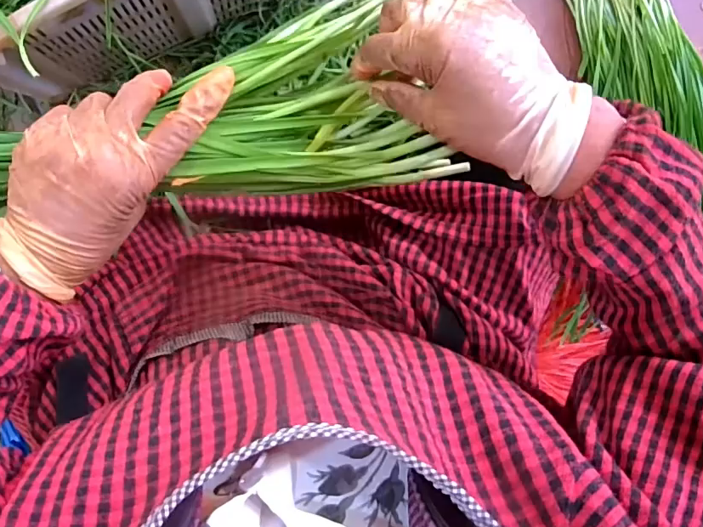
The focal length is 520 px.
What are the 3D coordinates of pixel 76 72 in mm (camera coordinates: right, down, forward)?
(-381, -271, 626)

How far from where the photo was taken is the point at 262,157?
0.972 ft

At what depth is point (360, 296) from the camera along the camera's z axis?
0.422 meters

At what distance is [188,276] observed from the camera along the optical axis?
42.9cm

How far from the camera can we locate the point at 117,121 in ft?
0.833

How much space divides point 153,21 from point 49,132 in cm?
45.4

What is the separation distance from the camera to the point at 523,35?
10.05 inches

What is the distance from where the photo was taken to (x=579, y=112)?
24.0 cm

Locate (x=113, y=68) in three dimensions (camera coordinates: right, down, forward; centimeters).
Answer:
(-34.4, -28.9, 67.3)

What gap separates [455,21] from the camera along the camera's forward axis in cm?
24.7

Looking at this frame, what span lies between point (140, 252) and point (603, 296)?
1.309 ft

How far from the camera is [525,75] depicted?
0.810 feet

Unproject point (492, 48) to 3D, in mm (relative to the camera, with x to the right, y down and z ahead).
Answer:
(77, -108, 247)

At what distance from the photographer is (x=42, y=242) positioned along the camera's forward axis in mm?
260
